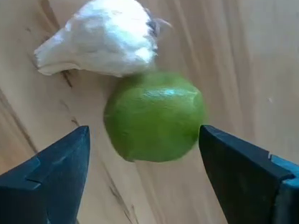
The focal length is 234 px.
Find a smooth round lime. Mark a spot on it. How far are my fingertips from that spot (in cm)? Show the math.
Where the fingertips would meet: at (149, 135), depth ≈ 10.9 cm
Smooth round lime: at (155, 116), depth ≈ 10.5 cm
Forward = object depth - fingertip depth = 10.5 - 10.9 = -0.4 cm
Right of the fingertips ≈ 0.2 cm
Down from the fingertips ≈ -0.9 cm
Distance = sqrt(forward^2 + right^2 + down^2) = sqrt((-0.4)^2 + 0.2^2 + (-0.9)^2) = 1.0 cm
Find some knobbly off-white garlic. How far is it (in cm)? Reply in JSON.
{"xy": [97, 35], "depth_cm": 9.5}
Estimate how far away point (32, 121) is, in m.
0.146
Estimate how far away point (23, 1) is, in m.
0.121
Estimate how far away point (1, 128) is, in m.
0.146
